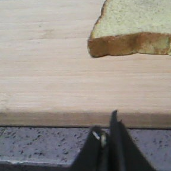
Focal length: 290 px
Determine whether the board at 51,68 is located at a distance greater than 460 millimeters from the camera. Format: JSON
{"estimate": false}
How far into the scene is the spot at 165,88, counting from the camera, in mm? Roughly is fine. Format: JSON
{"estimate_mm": 202}
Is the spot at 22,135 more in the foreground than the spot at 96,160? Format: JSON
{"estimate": false}
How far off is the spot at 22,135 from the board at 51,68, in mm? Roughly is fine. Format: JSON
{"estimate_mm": 64}
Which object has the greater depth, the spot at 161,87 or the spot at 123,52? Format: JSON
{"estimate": "spot at 123,52"}
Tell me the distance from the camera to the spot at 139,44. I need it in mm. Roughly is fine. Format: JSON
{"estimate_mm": 244}
